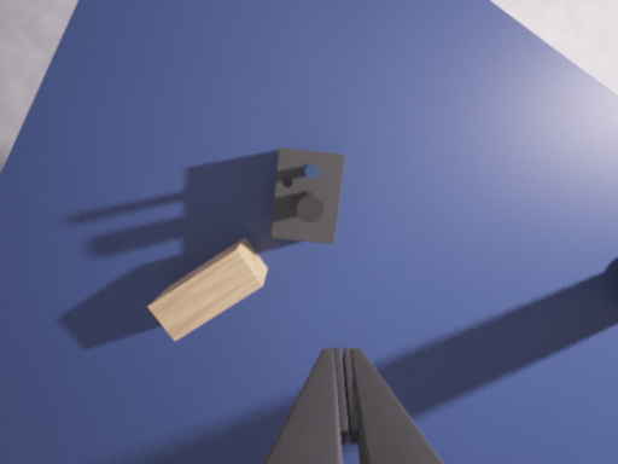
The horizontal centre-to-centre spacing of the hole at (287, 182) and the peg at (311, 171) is 2.2 centimetres.
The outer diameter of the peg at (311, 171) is 0.9 centimetres.
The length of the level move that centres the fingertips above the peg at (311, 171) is 5.5 centimetres.
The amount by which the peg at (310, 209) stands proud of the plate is 5.1 centimetres.
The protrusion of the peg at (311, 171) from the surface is 6.0 centimetres.
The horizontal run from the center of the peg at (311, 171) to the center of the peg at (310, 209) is 2.8 centimetres.
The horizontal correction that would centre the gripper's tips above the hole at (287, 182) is 5.0 centimetres.
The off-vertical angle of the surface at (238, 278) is 90 degrees.
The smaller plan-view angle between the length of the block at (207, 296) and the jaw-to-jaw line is 32 degrees.
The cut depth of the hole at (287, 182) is 0.4 centimetres.
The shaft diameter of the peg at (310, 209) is 2.1 centimetres.
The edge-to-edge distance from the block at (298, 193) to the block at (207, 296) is 3.0 centimetres.
